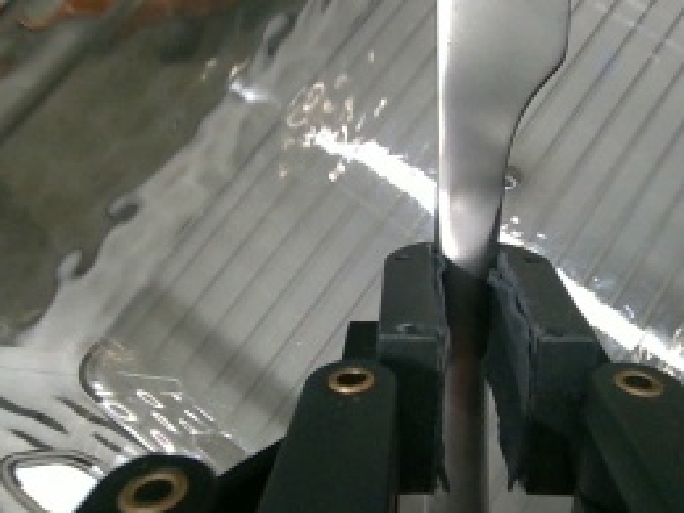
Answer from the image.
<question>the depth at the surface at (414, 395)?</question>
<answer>7.4 cm</answer>
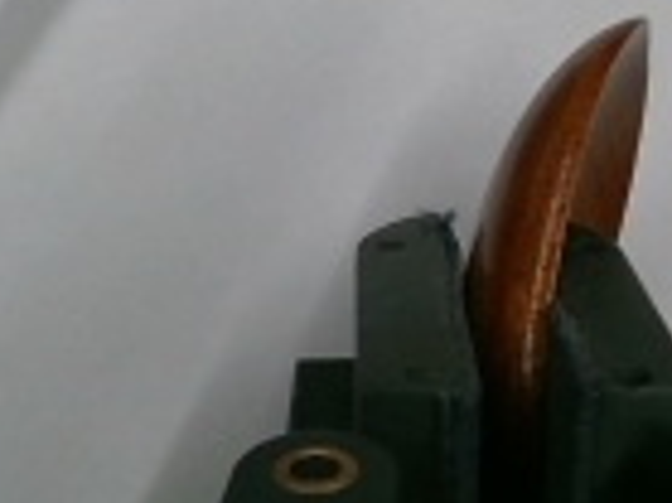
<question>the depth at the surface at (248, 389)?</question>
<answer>13.4 cm</answer>
